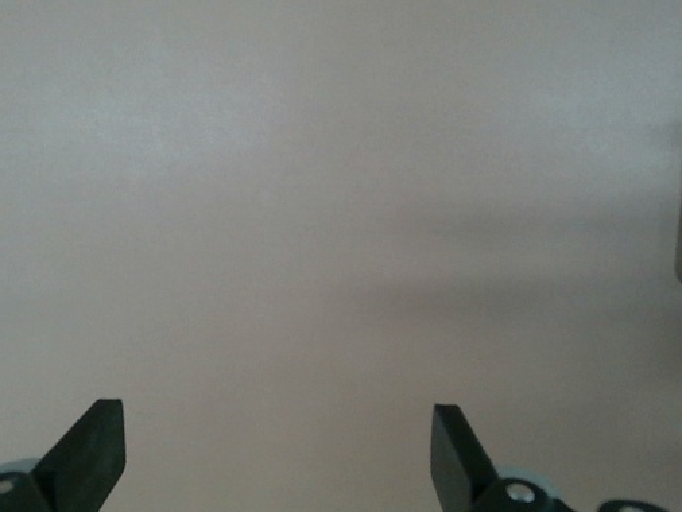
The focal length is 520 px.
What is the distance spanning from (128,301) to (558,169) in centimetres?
51.3

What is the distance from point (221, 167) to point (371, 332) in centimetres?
25.5

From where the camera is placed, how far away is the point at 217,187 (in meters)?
0.583

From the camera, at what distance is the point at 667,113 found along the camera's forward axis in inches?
22.87

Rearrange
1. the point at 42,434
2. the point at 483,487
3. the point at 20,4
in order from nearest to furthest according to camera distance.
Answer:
the point at 483,487, the point at 20,4, the point at 42,434

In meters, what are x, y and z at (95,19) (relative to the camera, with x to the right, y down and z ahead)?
(-0.272, -0.261, 0.549)

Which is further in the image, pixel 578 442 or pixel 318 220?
pixel 578 442

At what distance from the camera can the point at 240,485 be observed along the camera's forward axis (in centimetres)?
64.1

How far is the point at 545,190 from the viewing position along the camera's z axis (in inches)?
23.29

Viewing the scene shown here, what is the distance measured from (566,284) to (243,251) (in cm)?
37.1

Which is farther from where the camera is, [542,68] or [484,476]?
[542,68]

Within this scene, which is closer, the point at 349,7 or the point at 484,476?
the point at 484,476

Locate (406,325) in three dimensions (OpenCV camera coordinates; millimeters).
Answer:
(75, 80, 613)

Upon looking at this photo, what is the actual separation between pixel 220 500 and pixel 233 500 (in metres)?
0.017

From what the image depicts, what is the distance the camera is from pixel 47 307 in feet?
1.971

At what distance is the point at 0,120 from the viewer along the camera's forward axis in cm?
56.4

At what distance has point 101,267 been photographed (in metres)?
0.595

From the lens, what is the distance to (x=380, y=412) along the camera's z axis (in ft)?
2.064

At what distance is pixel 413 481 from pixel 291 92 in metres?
0.480

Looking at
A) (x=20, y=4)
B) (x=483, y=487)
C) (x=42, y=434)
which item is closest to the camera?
(x=483, y=487)

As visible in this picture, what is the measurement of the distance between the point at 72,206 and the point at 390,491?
50.6 cm

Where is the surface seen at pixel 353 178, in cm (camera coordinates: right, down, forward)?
(1.4, -8.7, 58.5)

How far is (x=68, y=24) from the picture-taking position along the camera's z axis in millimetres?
549
